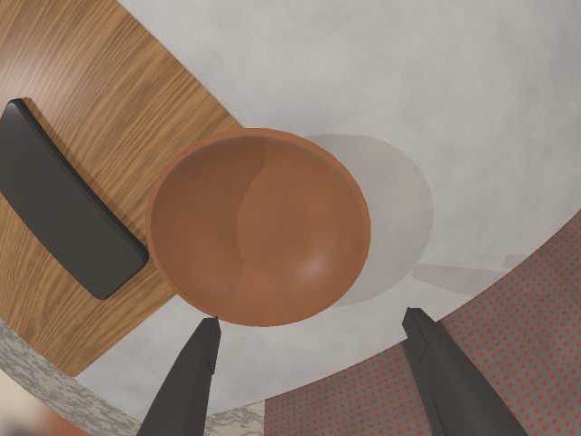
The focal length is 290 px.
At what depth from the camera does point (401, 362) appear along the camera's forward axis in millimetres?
445

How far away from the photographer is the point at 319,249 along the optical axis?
158mm

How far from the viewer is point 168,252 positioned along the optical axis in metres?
0.140

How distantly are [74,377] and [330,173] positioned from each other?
37.4 centimetres

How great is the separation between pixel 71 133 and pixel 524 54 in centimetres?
27.4

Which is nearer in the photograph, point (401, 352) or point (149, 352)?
point (149, 352)

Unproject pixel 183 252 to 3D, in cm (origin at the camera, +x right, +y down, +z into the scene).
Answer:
(-5.7, 1.8, 14.8)

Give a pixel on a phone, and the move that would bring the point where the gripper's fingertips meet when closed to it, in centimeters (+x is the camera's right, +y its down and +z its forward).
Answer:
[61,205], offset (-15.1, -4.6, 3.9)

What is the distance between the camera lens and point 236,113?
133 mm

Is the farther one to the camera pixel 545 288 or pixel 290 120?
pixel 545 288

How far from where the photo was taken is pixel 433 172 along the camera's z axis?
0.488 ft

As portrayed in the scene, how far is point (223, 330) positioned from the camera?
0.649ft

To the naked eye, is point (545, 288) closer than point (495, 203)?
No

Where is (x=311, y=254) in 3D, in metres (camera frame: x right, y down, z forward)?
(0.012, 0.020, 0.160)

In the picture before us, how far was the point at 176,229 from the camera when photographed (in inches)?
5.61

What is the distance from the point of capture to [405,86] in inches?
5.05

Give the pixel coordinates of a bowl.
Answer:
(258, 227)

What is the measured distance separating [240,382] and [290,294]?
135mm

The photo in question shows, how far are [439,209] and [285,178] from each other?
0.312 feet
